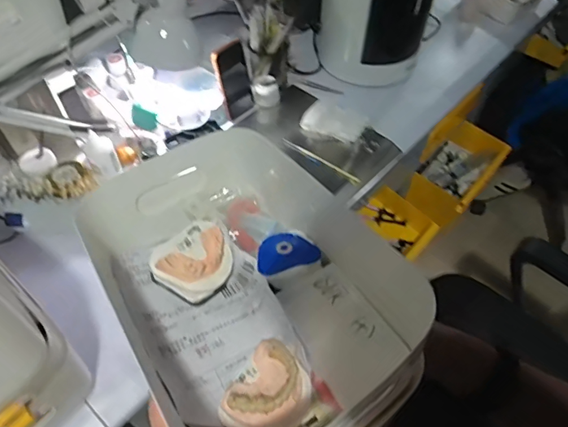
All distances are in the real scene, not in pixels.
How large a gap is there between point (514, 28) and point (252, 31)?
0.68m

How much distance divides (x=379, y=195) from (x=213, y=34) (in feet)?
1.68

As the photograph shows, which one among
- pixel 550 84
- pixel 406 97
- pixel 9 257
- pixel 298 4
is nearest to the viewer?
pixel 9 257

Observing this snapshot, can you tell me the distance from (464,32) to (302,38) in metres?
0.41

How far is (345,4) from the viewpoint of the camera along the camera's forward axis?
0.88 metres

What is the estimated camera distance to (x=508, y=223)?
5.377ft

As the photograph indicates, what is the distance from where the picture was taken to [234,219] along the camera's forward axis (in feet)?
1.63

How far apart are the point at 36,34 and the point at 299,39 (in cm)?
65.2

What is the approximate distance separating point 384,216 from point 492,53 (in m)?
0.51

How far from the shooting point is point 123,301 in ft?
1.42

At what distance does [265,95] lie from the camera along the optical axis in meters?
0.92

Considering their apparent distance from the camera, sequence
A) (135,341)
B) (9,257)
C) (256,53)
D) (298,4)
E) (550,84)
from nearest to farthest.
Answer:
(135,341), (9,257), (256,53), (298,4), (550,84)

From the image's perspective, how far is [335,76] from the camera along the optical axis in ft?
3.34

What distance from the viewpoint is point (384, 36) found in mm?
903

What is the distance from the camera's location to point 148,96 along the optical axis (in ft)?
2.90

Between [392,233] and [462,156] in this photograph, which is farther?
[462,156]

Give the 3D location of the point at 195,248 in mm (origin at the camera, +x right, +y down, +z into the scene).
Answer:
(-90, 36, 454)

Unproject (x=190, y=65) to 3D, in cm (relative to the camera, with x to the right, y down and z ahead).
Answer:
(-15.8, -25.1, 75.8)

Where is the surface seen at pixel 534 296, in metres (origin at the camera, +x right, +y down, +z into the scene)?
(0.578, 0.192, 1.032)

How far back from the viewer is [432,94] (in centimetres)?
102.0

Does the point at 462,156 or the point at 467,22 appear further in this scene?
the point at 462,156

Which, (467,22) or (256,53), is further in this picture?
(467,22)

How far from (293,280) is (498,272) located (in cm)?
142.0
